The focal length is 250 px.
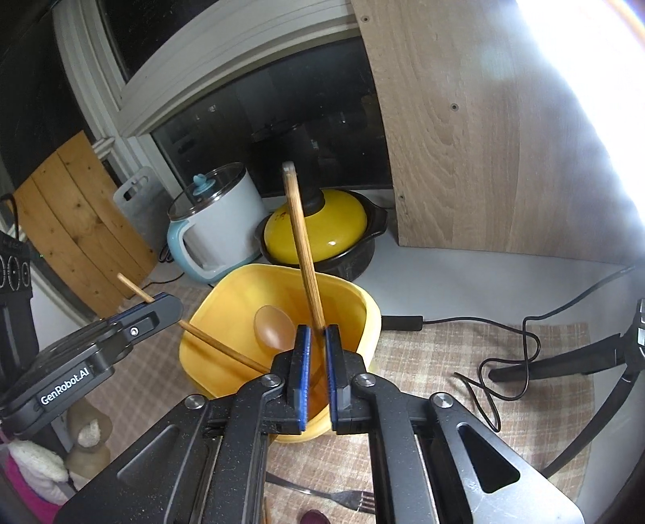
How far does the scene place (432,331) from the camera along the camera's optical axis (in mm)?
259

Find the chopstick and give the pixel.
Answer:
[300,238]

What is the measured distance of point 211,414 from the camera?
0.216ft

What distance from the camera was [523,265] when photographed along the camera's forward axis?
269 millimetres

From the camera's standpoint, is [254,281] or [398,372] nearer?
[254,281]

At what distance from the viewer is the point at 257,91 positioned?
14.10 inches

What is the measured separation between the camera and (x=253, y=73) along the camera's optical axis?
0.329 metres

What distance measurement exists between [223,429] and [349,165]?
45.4cm

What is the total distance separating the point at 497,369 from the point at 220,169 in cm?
53.9

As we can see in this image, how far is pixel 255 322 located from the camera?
0.231 m

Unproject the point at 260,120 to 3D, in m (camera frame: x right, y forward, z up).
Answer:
(-0.112, 0.408, 0.283)

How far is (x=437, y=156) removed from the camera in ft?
0.833

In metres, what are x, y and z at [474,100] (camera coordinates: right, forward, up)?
(0.173, 0.187, 0.184)

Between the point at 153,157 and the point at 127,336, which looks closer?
the point at 127,336

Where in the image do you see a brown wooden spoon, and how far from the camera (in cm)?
[274, 327], 23.4 cm

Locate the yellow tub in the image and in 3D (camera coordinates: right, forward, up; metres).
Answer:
[375, 319], at (0.034, 0.145, -0.031)

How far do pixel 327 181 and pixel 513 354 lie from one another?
1.440 ft

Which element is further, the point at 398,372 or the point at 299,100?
the point at 299,100

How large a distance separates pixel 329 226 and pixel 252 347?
16.5cm

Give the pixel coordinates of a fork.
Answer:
(346, 500)

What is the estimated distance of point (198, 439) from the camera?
0.174 feet
